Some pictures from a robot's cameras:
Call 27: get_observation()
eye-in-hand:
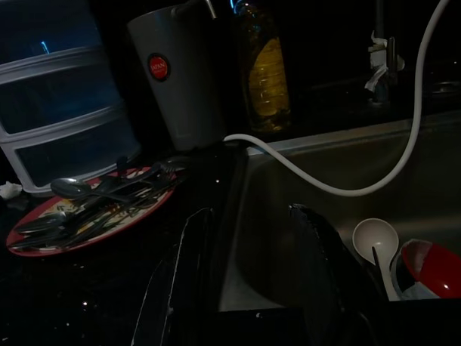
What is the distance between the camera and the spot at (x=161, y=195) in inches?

about 14.5 inches

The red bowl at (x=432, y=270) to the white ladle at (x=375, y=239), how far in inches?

about 3.7 inches

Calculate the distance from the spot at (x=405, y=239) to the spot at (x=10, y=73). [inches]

about 27.1 inches

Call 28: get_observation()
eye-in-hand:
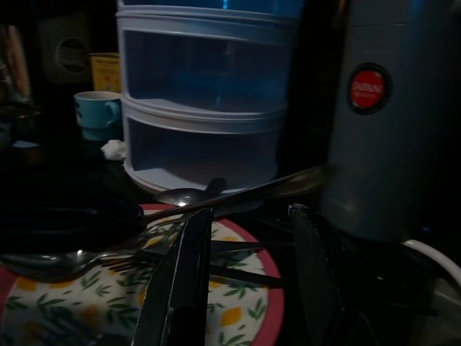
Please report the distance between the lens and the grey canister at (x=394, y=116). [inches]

about 10.8 inches

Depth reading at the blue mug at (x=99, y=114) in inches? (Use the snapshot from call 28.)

about 20.6 inches

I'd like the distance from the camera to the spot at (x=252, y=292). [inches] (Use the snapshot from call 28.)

about 9.0 inches

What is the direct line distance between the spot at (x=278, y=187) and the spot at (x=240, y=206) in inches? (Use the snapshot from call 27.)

about 6.3 inches

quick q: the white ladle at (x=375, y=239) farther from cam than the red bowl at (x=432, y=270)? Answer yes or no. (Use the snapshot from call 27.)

yes

